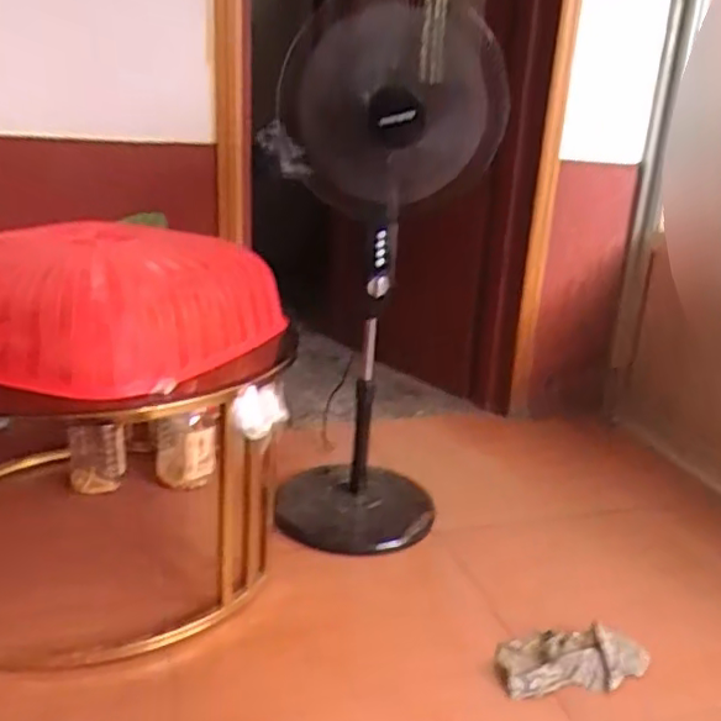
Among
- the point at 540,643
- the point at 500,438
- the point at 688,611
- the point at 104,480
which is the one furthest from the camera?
the point at 500,438

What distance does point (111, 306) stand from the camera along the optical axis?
1.10 meters

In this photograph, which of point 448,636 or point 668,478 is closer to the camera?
point 448,636

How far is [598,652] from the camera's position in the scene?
1.21 meters

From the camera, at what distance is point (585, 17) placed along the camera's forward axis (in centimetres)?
212.5

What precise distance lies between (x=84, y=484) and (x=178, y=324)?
0.70m

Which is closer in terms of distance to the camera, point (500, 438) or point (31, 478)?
point (31, 478)

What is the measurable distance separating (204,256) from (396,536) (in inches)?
28.50

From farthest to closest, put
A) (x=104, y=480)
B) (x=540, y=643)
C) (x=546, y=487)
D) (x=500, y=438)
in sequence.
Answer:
1. (x=500, y=438)
2. (x=546, y=487)
3. (x=104, y=480)
4. (x=540, y=643)

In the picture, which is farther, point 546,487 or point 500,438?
point 500,438

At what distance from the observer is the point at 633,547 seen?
1618 millimetres

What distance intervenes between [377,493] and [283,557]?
30.5 cm

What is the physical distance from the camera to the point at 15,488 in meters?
1.67

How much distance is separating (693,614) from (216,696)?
36.94 inches

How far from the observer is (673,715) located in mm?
1142

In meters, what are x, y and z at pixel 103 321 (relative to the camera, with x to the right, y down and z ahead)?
(-0.397, -0.060, 1.113)

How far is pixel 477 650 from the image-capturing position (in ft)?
4.10

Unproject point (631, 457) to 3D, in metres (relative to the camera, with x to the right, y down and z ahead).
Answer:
(0.773, 0.277, 2.024)

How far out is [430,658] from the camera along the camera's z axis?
4.024ft

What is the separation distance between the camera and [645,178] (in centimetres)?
218.1

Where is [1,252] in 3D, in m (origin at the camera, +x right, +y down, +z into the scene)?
(-0.574, -0.173, 1.161)

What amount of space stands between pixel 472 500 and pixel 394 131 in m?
0.90

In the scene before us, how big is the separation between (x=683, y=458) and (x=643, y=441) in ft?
0.39
